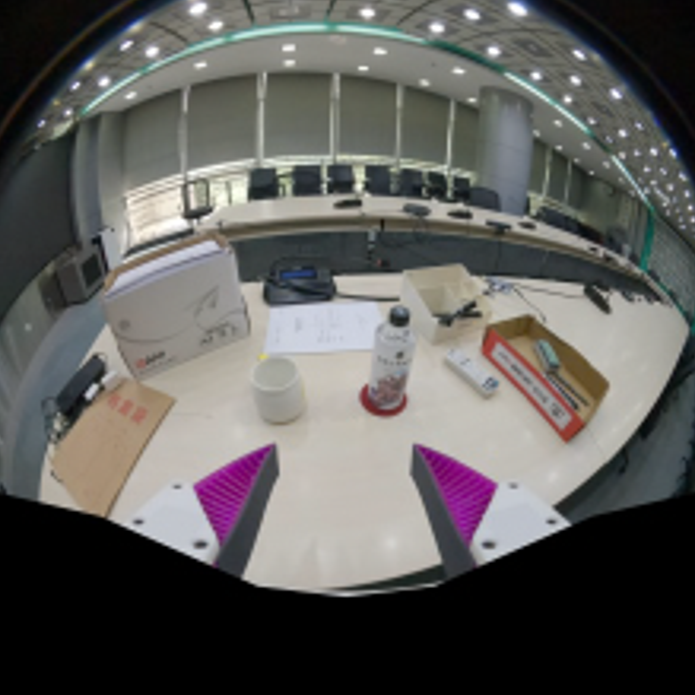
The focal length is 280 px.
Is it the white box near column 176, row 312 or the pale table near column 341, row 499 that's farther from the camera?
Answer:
white box
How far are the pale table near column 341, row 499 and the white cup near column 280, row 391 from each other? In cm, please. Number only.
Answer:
18.8
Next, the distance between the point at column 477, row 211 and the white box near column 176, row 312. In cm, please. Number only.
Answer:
294.9
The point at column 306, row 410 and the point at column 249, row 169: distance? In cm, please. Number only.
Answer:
501.4
